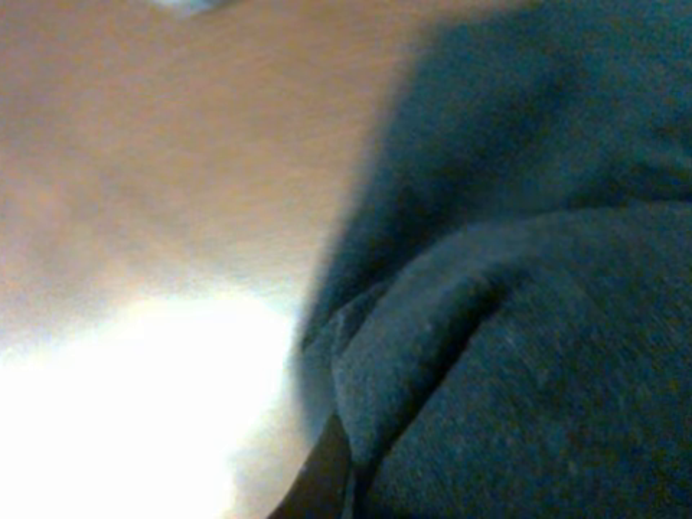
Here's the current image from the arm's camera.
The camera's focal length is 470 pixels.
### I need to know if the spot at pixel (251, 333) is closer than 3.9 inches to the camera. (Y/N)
N

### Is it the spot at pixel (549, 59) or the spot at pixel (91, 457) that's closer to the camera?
spot at pixel (549, 59)

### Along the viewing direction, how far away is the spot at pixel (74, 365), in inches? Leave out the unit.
11.7

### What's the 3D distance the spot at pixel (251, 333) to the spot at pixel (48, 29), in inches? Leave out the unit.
11.3

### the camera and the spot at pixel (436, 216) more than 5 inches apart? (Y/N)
Y

